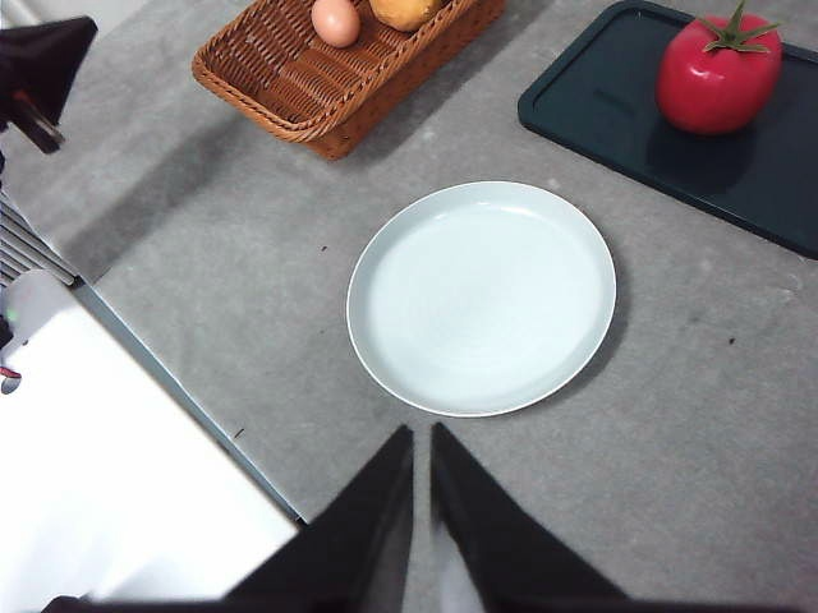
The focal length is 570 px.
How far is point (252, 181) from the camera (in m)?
0.530
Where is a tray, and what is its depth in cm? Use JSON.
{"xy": [601, 107], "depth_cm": 46.2}
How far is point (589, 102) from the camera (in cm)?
46.8
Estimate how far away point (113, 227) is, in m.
0.547
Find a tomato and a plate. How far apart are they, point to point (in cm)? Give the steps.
Tomato: pixel (716, 72), depth ≈ 37.3 cm
Plate: pixel (482, 298), depth ≈ 40.8 cm
Offset in the image plane ≈ 20.7 cm
Depth offset = 40.8 - 37.3 = 3.5 cm
Total distance = √(offset in the image plane² + depth offset²) = √(20.7² + 3.5²) = 21.0 cm
